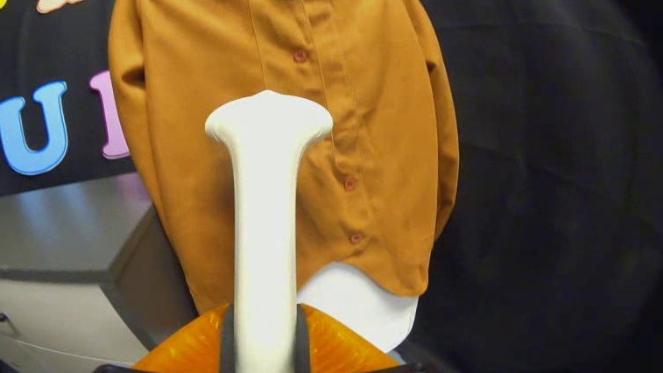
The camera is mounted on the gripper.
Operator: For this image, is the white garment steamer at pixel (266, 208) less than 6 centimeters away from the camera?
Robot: No
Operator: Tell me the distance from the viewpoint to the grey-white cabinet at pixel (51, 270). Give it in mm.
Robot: 133 millimeters
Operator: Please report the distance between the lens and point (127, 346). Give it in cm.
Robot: 18.1 centimeters
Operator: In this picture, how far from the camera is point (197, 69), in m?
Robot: 0.268 meters
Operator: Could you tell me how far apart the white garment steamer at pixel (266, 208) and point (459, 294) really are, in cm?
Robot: 84.6 centimeters
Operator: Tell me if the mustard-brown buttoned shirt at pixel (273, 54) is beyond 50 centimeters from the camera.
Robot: No
